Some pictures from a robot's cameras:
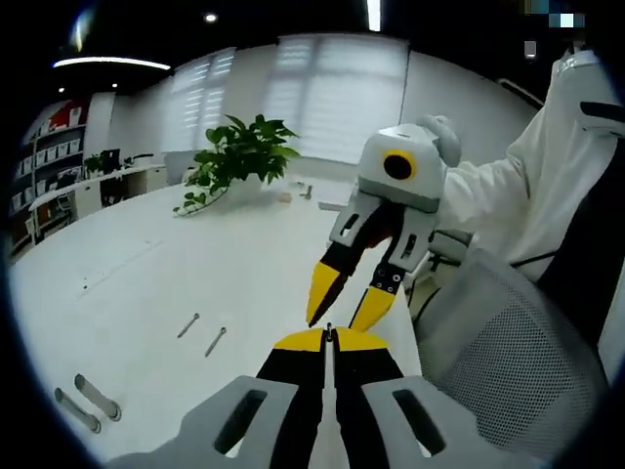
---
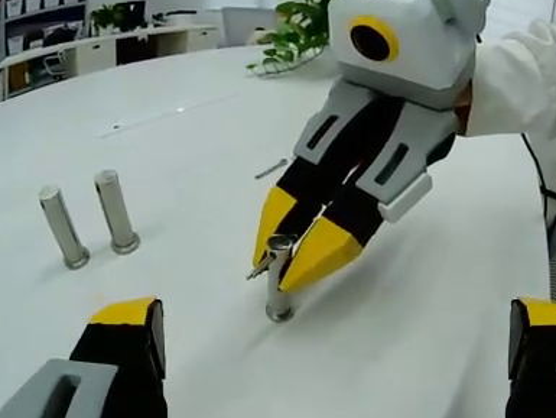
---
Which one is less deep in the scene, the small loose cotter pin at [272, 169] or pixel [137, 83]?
the small loose cotter pin at [272, 169]

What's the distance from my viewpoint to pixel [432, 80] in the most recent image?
I'd say 12.2 cm.

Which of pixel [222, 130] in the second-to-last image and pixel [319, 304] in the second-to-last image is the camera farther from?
Pixel [222, 130] in the second-to-last image is more distant.

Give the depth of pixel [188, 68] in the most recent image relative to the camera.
It's 79.9 cm away.

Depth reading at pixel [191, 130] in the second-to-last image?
Approximately 239.1 cm.

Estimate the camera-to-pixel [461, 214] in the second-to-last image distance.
Estimated at 21.4 cm.

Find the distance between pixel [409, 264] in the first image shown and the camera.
14.9 cm, roughly.

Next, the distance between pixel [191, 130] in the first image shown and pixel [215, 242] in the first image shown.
Approximately 314.4 cm.

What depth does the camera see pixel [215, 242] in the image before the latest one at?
Maybe 44.8 cm.

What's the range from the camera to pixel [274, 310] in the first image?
It's roughly 29.1 cm from the lens.

